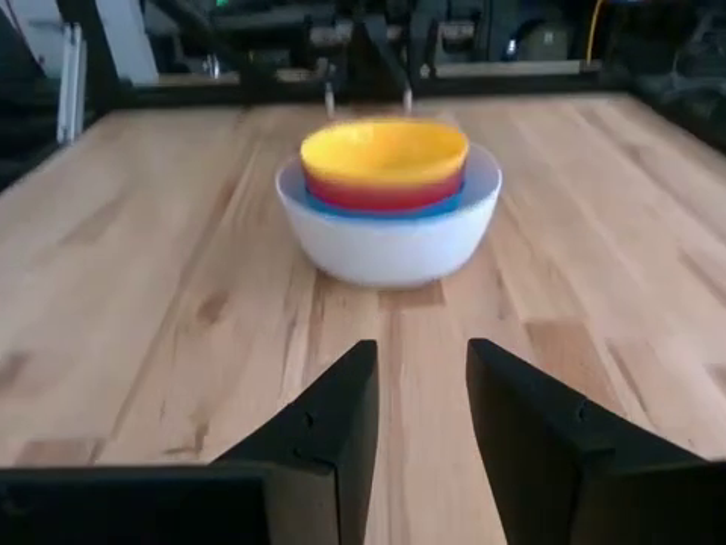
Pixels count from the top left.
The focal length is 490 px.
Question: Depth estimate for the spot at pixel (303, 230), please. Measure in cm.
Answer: The depth is 32.2 cm.

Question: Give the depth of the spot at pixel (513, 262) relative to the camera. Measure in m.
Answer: Estimated at 0.356 m.

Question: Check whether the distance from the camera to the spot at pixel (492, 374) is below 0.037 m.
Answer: No

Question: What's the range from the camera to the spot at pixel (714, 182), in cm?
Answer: About 45.3 cm from the camera.

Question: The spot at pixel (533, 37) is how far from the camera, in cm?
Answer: Roughly 331.4 cm from the viewpoint.

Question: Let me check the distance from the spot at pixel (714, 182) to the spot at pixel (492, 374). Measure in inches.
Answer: My estimate is 19.5 in.

